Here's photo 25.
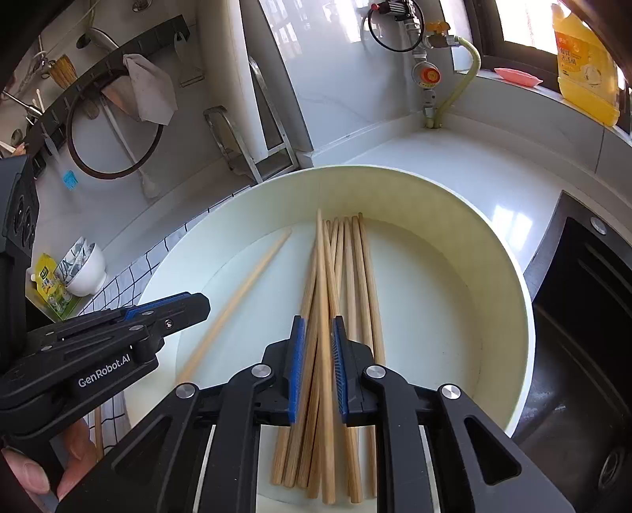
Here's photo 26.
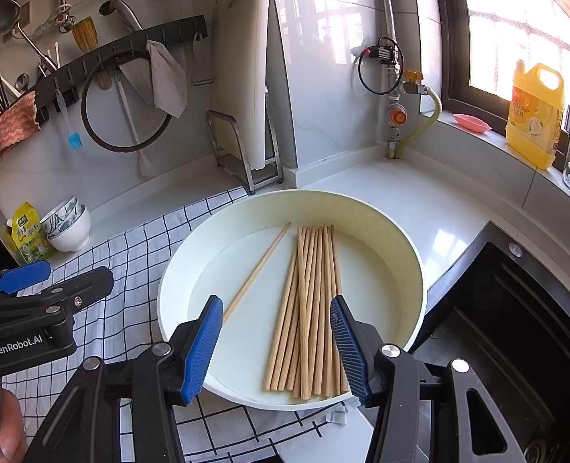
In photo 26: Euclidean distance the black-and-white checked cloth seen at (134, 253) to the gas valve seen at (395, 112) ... 62.1 cm
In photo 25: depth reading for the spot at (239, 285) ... 23.0 cm
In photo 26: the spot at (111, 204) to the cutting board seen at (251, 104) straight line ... 45.6 cm
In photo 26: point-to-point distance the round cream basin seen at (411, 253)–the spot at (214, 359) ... 24.4 cm
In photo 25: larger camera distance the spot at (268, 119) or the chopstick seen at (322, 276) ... The spot at (268, 119)
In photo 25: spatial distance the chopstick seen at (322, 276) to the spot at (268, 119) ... 27.8 cm
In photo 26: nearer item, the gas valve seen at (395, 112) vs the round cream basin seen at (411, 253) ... The round cream basin
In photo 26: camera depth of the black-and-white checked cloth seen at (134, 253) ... 41.0 cm
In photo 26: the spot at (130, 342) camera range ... 26.5 cm
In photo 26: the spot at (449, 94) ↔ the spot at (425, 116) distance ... 14.3 cm
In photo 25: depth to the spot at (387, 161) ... 35.7 cm
